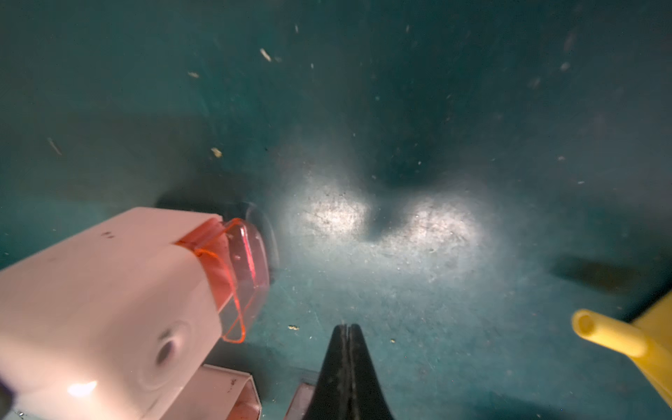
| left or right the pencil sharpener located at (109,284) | left |
